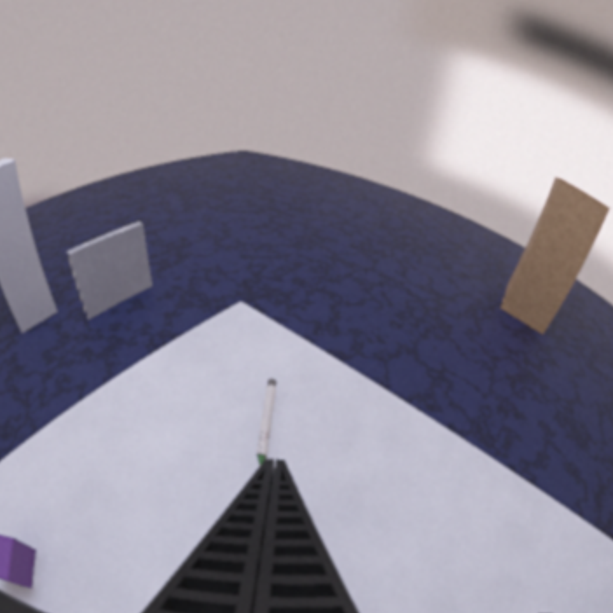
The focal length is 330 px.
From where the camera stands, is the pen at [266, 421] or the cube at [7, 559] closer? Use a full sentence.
Looking at the pen at [266, 421] and the cube at [7, 559], what sits nearer the lens is the cube.
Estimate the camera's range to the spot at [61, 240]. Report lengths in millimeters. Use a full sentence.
The range from the camera to the spot at [61, 240] is 2041 millimetres.
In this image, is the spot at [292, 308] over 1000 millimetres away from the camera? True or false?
True
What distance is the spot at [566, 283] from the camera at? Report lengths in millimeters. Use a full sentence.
The distance from the camera to the spot at [566, 283] comes out to 1548 millimetres.
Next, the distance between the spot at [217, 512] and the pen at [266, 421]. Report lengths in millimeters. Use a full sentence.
The segment joining the spot at [217, 512] and the pen at [266, 421] has a length of 88 millimetres.
